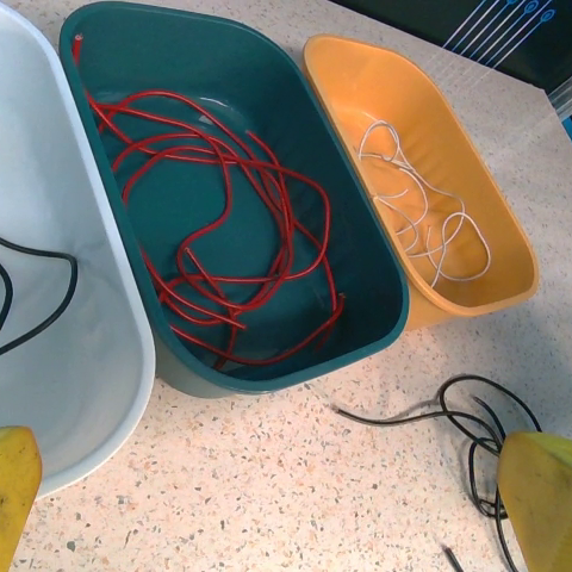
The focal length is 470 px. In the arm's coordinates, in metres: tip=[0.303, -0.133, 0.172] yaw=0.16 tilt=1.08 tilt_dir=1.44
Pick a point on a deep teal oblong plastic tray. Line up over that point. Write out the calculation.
Deep teal oblong plastic tray: at (215, 60)
Going straight down, the gripper lands at: (106, 511)
Error right in the image ≈ 0.015 m
Error up in the image ≈ 0.289 m
Image right, in the arm's axes = (cos(yaw), sin(yaw)) = (cos(0.16), sin(0.16)) = (0.987, 0.159)
Image up, in the arm's axes = (-sin(yaw), cos(yaw)) = (-0.159, 0.987)
Move = error right × image right + error up × image up = 0.015 × (0.987, 0.159) + 0.289 × (-0.159, 0.987) = (-0.031, 0.288) m
New position = tip + move = (0.303, -0.133) + (-0.031, 0.288) = (0.272, 0.155) m
Distance to move = √((-0.031)² + 0.288²) = 0.290 m
Lined up before the move (within 0.02 m)? 0.290 ≥ 0.02, so no
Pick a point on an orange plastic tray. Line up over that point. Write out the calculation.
Orange plastic tray: at (365, 84)
Going straight down, the gripper lands at: (106, 511)
Error right in the image ≈ 0.160 m
Error up in the image ≈ 0.356 m
Image right, in the arm's axes = (cos(yaw), sin(yaw)) = (cos(0.16), sin(0.16)) = (0.987, 0.159)
Image up, in the arm's axes = (-sin(yaw), cos(yaw)) = (-0.159, 0.987)
Move = error right × image right + error up × image up = 0.160 × (0.987, 0.159) + 0.356 × (-0.159, 0.987) = (0.101, 0.377) m
New position = tip + move = (0.303, -0.133) + (0.101, 0.377) = (0.404, 0.244) m
Distance to move = √(0.101² + 0.377²) = 0.390 m
Lined up before the move (within 0.02 m)? 0.390 ≥ 0.02, so no
